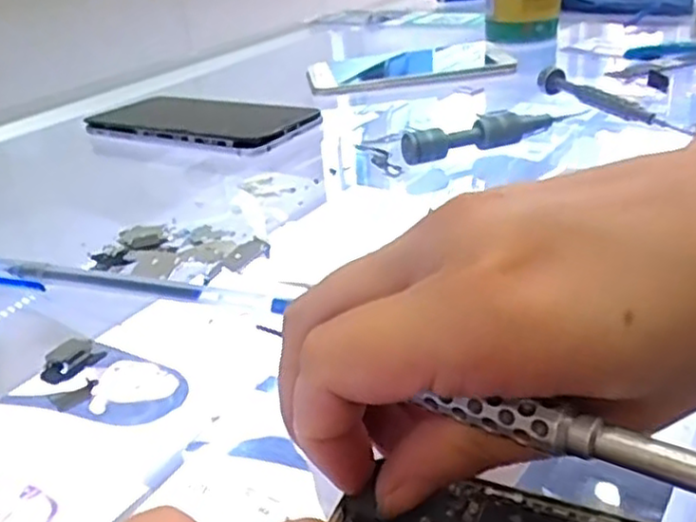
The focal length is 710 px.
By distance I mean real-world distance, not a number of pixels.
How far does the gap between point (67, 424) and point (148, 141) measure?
0.25m

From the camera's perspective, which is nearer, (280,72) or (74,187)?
(280,72)

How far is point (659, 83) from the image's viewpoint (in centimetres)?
45.7

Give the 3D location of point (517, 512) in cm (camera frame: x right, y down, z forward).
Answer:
(3.9, 5.8, 16.4)

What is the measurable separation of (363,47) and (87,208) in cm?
42.0

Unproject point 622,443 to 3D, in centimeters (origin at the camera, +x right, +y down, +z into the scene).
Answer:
(5.1, 3.4, 13.1)

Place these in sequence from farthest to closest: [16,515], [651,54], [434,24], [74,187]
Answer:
[74,187] > [434,24] > [651,54] > [16,515]

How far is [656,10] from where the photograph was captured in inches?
26.40

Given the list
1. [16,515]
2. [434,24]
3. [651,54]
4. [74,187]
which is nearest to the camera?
[16,515]

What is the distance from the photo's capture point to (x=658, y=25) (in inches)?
26.18

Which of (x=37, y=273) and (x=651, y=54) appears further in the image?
(x=651, y=54)

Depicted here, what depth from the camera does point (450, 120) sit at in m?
0.58

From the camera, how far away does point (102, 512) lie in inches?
18.73

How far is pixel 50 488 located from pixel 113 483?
44 millimetres

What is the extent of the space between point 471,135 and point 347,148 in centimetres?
40.6

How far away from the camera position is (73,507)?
482mm

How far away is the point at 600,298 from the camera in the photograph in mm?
130

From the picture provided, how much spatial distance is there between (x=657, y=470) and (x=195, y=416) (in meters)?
0.46

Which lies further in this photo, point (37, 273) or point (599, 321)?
point (37, 273)

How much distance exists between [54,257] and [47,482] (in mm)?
520

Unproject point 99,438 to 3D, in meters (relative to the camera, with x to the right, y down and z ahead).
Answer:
(-0.191, 0.136, 0.543)

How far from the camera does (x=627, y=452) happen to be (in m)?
0.13

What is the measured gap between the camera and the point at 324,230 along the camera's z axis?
73.3cm
